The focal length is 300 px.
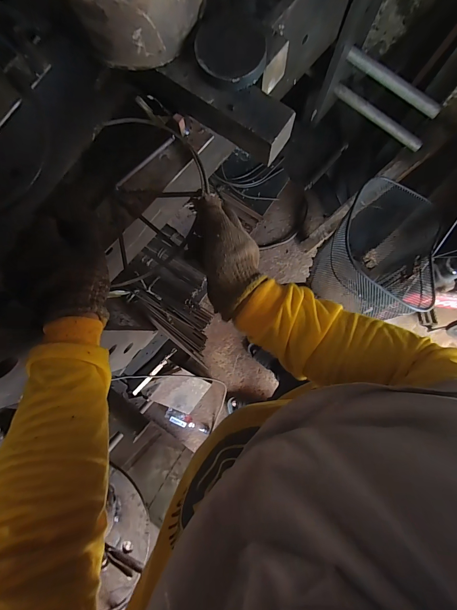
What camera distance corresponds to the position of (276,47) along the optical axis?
1.158 ft

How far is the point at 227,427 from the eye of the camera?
0.407 metres

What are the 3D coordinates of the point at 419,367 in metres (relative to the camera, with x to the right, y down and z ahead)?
(0.177, 0.058, 0.281)

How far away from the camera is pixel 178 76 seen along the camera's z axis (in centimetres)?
35.6

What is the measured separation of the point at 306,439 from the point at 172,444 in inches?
40.57

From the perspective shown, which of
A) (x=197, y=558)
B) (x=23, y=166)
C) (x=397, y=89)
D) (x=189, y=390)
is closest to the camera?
(x=197, y=558)

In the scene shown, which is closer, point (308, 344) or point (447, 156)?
point (308, 344)

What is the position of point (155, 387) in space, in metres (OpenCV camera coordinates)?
(-0.259, 0.293, 1.076)

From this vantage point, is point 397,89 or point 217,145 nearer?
point 217,145

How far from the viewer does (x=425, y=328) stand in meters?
1.257

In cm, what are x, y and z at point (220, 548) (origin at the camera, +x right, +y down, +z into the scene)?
(-0.5, 15.7, 19.5)

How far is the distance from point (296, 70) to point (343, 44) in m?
0.128

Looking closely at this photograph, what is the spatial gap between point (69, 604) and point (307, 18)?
733mm

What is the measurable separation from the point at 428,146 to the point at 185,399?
1.127 meters

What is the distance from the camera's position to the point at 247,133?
0.355 meters

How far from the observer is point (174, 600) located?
166mm

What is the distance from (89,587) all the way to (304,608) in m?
0.186

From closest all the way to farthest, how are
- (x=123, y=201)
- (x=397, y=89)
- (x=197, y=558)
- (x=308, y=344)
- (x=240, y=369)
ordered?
(x=197, y=558) → (x=308, y=344) → (x=123, y=201) → (x=397, y=89) → (x=240, y=369)

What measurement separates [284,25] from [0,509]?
63.6 cm

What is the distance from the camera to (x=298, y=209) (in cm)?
130.0

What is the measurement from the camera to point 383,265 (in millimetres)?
910

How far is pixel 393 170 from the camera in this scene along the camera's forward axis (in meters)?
0.909

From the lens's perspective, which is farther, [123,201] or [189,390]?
[189,390]
